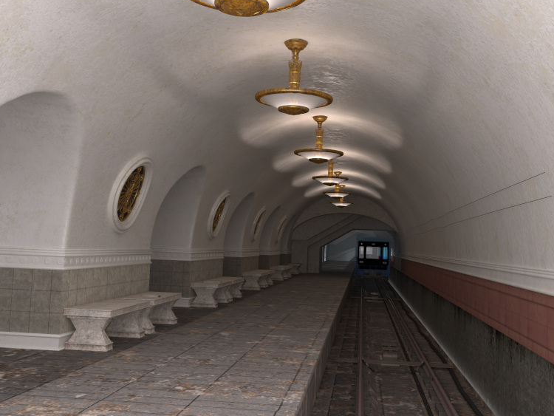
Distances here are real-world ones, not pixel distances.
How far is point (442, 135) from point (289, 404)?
5544 mm

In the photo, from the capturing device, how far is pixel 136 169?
1021cm

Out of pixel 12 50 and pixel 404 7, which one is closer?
pixel 12 50

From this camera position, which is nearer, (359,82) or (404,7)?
(404,7)

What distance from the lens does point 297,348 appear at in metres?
8.88

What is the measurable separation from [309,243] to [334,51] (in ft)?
84.2

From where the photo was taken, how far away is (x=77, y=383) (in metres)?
6.29

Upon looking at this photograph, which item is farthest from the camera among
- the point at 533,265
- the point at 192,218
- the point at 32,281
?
the point at 192,218

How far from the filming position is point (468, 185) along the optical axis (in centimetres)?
1031

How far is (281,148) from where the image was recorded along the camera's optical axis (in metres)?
16.0

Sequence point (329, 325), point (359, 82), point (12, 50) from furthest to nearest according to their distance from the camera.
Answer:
1. point (329, 325)
2. point (359, 82)
3. point (12, 50)

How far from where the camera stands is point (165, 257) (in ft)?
46.5

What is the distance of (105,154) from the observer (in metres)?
8.57

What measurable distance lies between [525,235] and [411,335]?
9765 millimetres

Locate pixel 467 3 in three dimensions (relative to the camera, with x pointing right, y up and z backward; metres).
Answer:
(1.59, 1.71, -5.39)

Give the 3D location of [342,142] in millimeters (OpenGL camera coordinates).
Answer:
(1644, 1634, -16384)

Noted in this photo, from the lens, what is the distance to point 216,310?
13.5 metres

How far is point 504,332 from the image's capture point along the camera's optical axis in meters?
8.78

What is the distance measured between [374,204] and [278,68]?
23.0 m

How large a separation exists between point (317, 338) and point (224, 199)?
6.54m

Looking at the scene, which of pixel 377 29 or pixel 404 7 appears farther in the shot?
pixel 377 29

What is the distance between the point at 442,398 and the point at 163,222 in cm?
692

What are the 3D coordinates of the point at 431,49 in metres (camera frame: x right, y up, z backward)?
(1.67, 1.71, -7.01)
